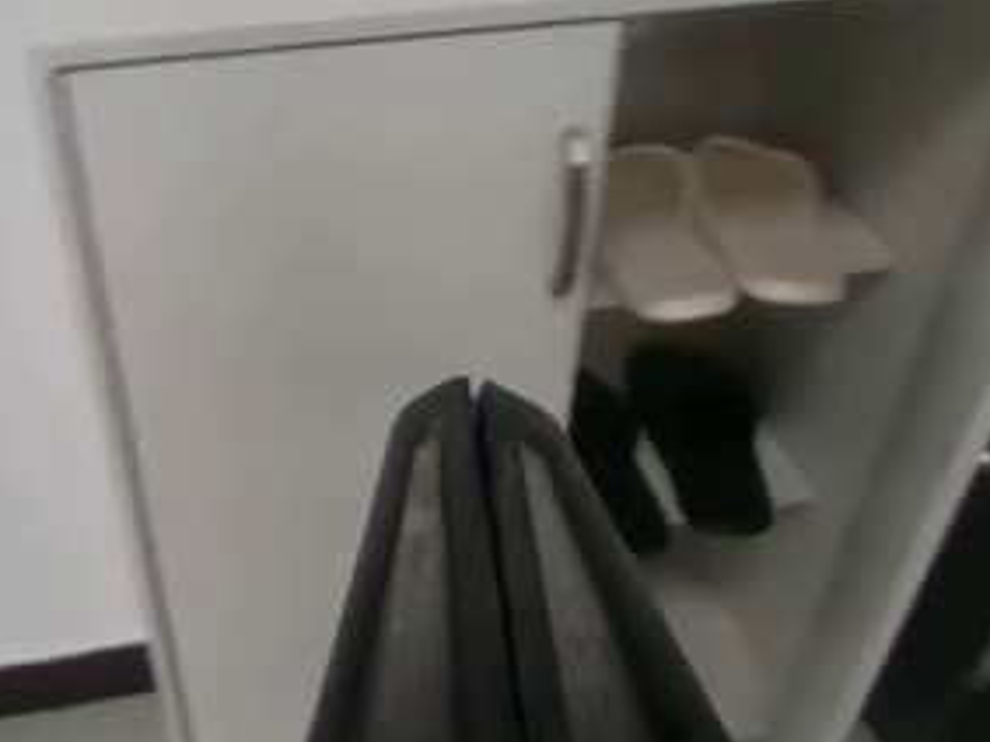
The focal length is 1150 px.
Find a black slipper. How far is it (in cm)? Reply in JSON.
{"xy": [690, 400], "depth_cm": 87.8}
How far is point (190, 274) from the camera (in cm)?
50.0
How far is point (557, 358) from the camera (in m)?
0.59
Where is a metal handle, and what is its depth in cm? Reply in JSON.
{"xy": [575, 134], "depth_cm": 50.8}
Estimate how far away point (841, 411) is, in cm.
77.4
